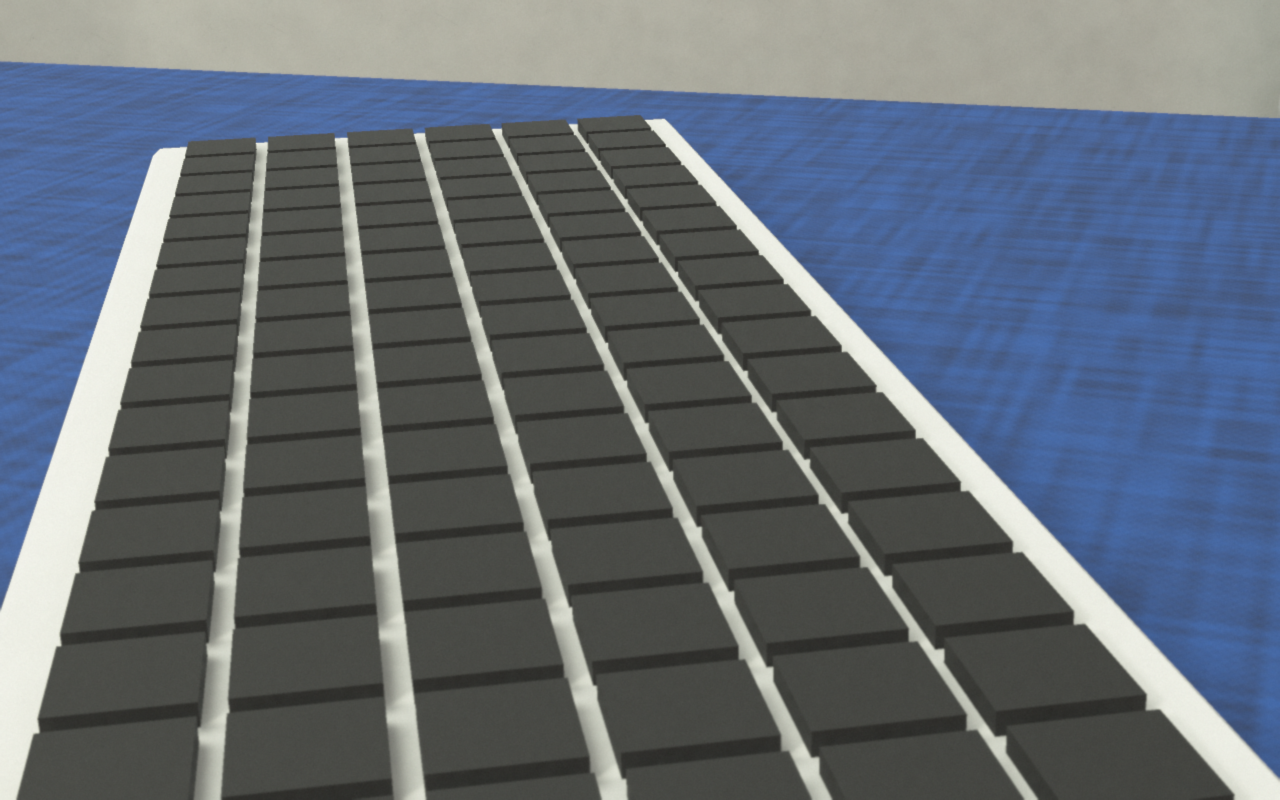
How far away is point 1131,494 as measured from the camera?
278 millimetres

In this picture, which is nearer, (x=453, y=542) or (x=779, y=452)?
(x=453, y=542)

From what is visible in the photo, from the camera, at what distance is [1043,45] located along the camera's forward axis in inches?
97.82

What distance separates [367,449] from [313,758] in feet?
0.293

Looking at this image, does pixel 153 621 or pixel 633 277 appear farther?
pixel 633 277

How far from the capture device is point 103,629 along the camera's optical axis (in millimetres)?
207

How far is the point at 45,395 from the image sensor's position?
1.087ft

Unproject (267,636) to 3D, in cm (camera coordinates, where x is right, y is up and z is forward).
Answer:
(-4.1, -2.6, 20.5)

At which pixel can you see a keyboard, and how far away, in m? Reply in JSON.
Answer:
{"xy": [539, 513], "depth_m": 0.242}

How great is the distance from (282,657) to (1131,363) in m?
0.187

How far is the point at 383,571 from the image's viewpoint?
227mm

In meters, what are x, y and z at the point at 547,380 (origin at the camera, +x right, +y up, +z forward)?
(-0.014, 0.003, 0.282)

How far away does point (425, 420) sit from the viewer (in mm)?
267

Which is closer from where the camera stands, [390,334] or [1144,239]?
[390,334]

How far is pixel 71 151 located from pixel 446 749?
0.383 m

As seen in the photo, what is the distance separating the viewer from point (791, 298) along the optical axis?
31.8 centimetres

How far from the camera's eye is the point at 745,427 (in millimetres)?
261

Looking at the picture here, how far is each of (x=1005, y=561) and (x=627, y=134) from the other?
0.807 feet
